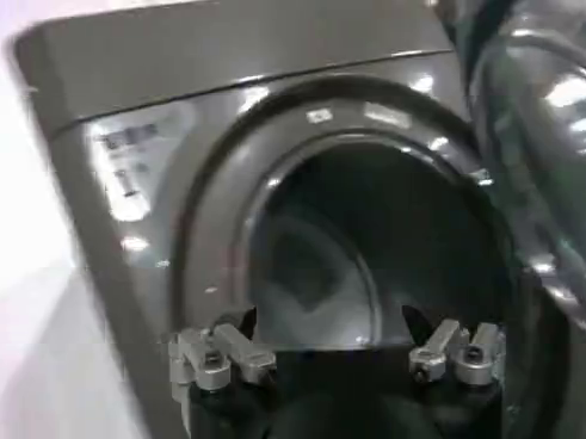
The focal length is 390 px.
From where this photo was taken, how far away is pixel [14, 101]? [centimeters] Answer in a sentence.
The estimated depth of pixel [14, 101] from the camera is 113.1 cm.
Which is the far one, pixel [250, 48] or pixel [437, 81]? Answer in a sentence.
Ranking pixel [250, 48] and pixel [437, 81] by depth, the farther comes out as pixel [437, 81].
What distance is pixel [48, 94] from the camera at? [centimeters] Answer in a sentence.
Pixel [48, 94] has a depth from the camera of 45.0 cm.
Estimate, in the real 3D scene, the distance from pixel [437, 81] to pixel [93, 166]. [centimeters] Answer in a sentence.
The actual distance between pixel [437, 81] and pixel [93, 166] is close to 52.0 cm.
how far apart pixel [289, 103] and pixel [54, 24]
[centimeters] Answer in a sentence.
The distance separating pixel [289, 103] and pixel [54, 24] is roughly 28.1 cm.
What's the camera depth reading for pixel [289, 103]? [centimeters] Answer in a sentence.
The distance from the camera to pixel [289, 103] is 51.5 cm.
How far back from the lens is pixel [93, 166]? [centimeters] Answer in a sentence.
Seen from the camera, pixel [93, 166] lies at a depth of 43.1 cm.
